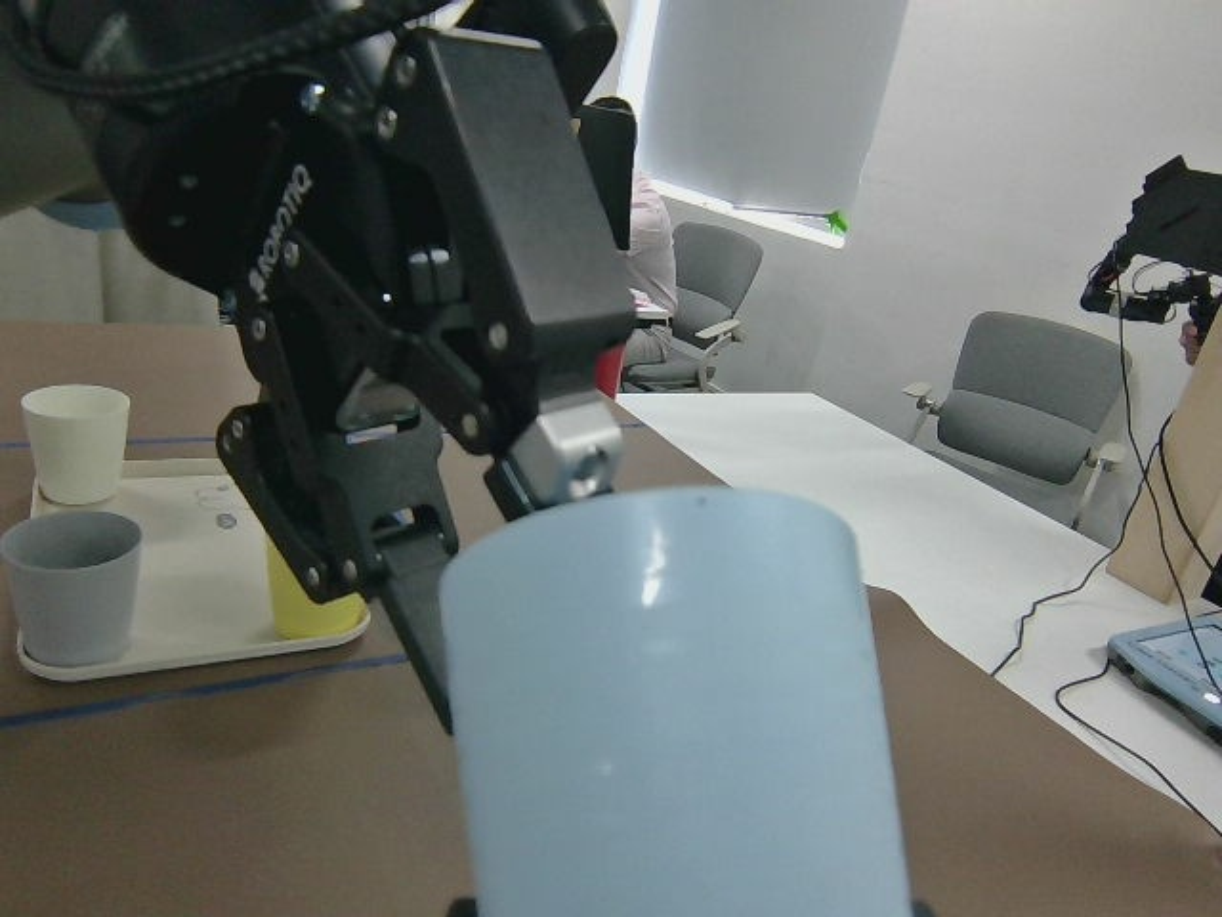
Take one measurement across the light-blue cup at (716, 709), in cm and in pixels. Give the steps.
Real size ~ 5.9 cm
Edges: (456, 744), (878, 689)
Apparent size = sqrt((878 - 456)**2 + (744 - 689)**2) = 426 px
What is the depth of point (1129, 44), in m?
2.435
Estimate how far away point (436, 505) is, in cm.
24.1
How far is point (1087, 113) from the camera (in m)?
2.554
